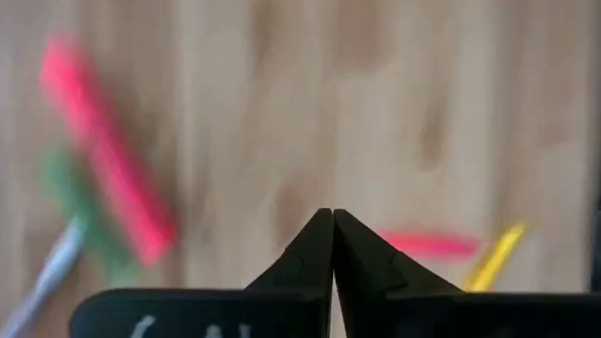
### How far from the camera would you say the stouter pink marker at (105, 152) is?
about 17.8 centimeters

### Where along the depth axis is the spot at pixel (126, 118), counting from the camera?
about 18.3 centimeters

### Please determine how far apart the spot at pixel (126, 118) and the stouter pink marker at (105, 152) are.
about 2.2 centimeters

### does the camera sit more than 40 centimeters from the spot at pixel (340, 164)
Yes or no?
no

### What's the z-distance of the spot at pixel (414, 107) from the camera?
about 21.1 centimeters

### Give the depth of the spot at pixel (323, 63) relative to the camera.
about 19.8 centimeters

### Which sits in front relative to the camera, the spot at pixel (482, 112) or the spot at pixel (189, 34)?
the spot at pixel (189, 34)

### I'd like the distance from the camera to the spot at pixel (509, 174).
about 22.8 centimeters

